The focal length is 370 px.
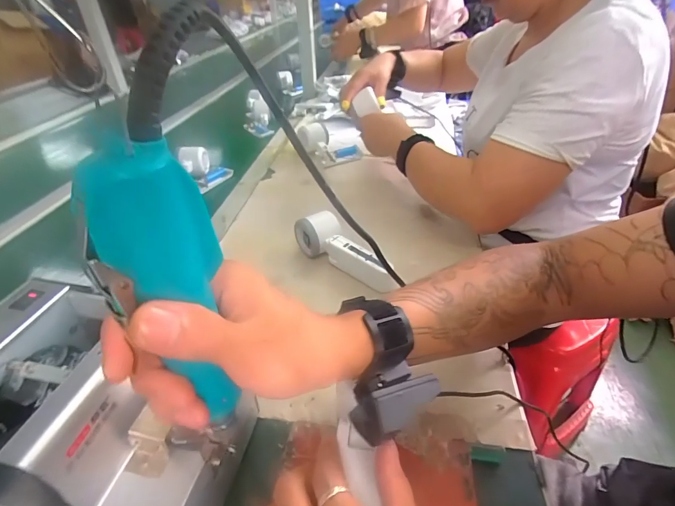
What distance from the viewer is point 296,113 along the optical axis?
3.445ft

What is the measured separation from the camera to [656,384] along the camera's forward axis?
1.115 metres

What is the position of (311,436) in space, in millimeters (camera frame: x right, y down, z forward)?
(-21, 150, 307)

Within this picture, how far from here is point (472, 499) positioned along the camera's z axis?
0.269 m

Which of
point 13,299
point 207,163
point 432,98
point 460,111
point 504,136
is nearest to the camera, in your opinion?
point 13,299

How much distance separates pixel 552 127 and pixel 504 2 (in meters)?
0.223

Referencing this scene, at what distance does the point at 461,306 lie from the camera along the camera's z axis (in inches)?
11.67

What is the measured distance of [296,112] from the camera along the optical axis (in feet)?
3.453

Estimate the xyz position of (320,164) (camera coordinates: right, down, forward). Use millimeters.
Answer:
(-35, -185, 777)

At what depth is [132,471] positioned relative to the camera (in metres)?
0.248

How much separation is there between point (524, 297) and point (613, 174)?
36.7cm

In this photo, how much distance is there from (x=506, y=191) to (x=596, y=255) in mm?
219

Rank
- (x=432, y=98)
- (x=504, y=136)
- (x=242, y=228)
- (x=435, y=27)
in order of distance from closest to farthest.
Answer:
(x=504, y=136) < (x=242, y=228) < (x=432, y=98) < (x=435, y=27)

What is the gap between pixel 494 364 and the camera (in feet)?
1.315

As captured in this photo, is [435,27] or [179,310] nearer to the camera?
[179,310]

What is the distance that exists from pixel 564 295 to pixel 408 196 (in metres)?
0.387

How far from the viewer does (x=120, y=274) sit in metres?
0.150

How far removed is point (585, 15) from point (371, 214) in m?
0.381

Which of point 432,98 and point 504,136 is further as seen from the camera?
point 432,98

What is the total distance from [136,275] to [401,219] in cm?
50.9

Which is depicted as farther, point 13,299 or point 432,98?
point 432,98

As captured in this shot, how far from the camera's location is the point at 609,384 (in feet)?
3.827

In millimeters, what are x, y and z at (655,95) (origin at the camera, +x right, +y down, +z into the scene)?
(405, -201, 466)
